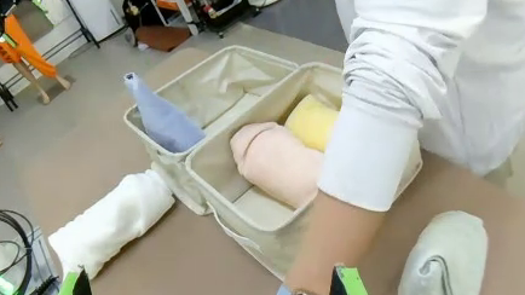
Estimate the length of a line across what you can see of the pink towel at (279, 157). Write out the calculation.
Actual size ≈ 9.6 cm
Edges: (259, 188), (294, 135)
Size in the image = √((294 - 259)² + (188 - 135)²) = 64 px
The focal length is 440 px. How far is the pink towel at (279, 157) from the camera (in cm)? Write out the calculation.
Depth = focal length · actual size / size in the image = 440 · 9.6 / 64 = 66.0 cm
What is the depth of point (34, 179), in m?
1.056
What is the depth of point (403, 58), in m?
0.369
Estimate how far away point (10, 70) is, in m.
4.161
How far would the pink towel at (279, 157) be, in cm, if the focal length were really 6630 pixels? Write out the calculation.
Depth = focal length · actual size / size in the image = 6630 · 9.6 / 64 = 994.5 cm
